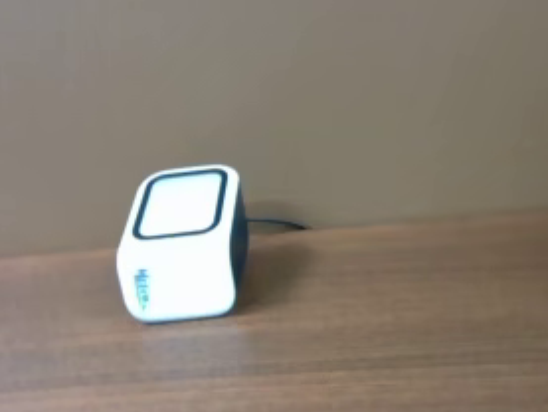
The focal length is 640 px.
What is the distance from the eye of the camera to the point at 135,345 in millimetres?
506

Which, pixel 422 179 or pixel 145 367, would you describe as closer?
pixel 145 367

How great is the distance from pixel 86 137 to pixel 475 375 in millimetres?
437

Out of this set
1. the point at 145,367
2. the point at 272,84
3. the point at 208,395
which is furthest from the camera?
the point at 272,84

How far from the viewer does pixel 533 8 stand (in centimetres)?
52.7

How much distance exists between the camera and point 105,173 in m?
0.666

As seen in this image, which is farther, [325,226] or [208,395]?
[325,226]

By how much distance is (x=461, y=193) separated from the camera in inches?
23.78

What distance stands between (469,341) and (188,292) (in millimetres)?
219

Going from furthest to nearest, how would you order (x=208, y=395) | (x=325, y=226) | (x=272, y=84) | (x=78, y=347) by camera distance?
1. (x=325, y=226)
2. (x=272, y=84)
3. (x=78, y=347)
4. (x=208, y=395)

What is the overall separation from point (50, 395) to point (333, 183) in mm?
304

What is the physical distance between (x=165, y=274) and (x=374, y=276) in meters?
0.169

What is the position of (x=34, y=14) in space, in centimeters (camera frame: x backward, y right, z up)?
(-61.5, -20.4, 16.6)

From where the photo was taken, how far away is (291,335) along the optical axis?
1.564 feet

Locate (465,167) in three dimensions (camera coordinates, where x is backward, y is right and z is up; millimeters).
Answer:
(-593, 183, 37)

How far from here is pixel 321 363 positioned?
43.7 cm

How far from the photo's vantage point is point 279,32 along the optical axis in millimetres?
578

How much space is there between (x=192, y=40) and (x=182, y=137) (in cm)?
9.1

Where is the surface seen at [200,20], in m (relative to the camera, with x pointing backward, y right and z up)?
(-0.588, -0.060, 0.161)

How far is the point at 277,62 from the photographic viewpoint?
0.589 meters

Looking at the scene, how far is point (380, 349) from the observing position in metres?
0.437

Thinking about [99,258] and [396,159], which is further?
[99,258]

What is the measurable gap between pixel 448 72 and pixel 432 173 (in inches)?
3.81
